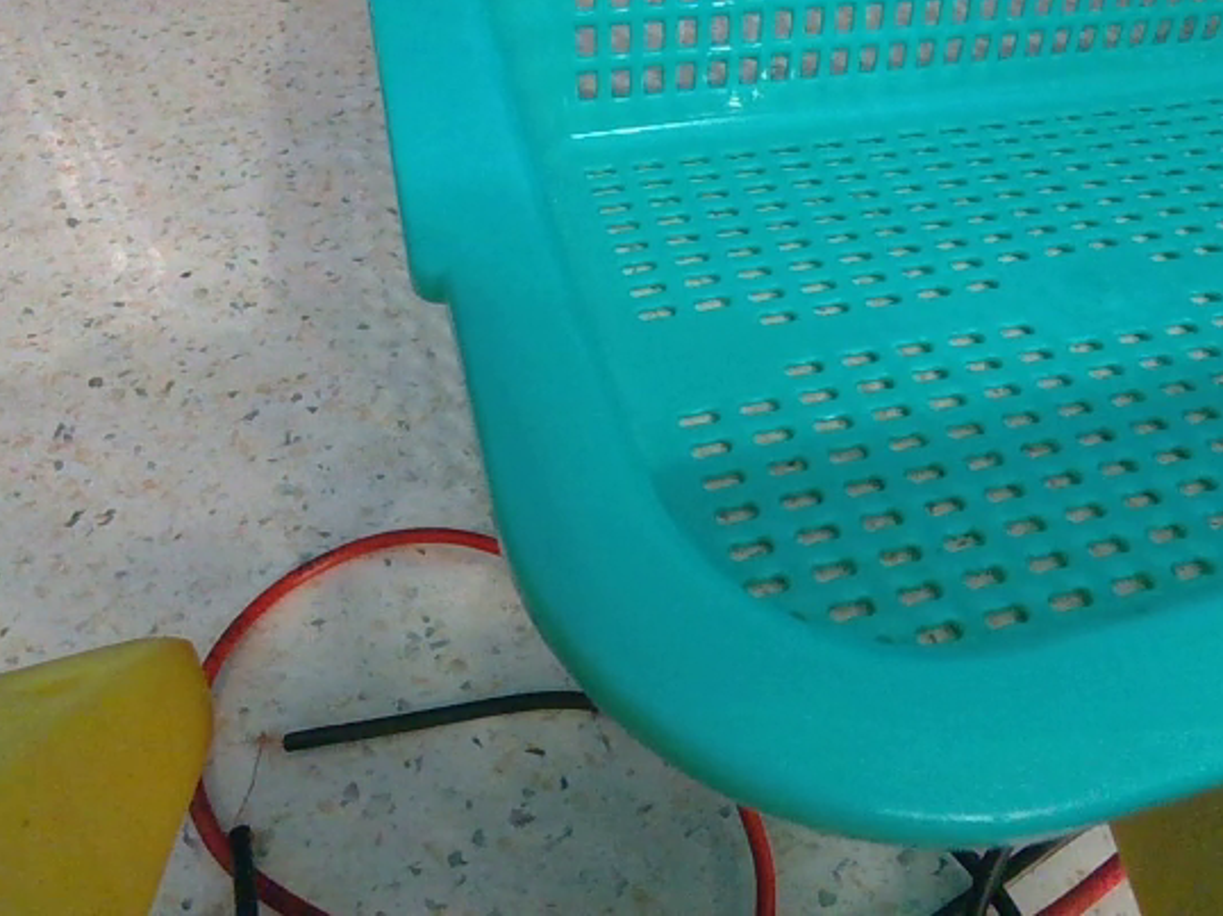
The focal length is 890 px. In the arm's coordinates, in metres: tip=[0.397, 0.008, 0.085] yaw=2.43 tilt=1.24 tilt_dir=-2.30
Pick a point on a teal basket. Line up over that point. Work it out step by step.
Teal basket: at (926, 280)
Spot straight below the gripper: (614, 879)
Offset right in the picture ~ 0.082 m
Offset up in the picture ~ 0.150 m
Picture right, in the arm's axes = (cos(yaw), sin(yaw)) = (cos(2.43), sin(2.43)) = (-0.757, 0.653)
Picture up, in the arm's axes = (-sin(yaw), cos(yaw)) = (-0.653, -0.757)
Move = offset right * picture right + offset up * picture up = 0.082 * (-0.757, 0.653) + 0.150 * (-0.653, -0.757) = (-0.160, -0.060) m
New position = tip + move = (0.397, 0.008) + (-0.160, -0.060) = (0.237, -0.052) m
Distance to move = sqrt((-0.160)**2 + (-0.060)**2) = 0.171 m
Already lined up (within 0.02 m)? 0.171 >= 0.02, so no
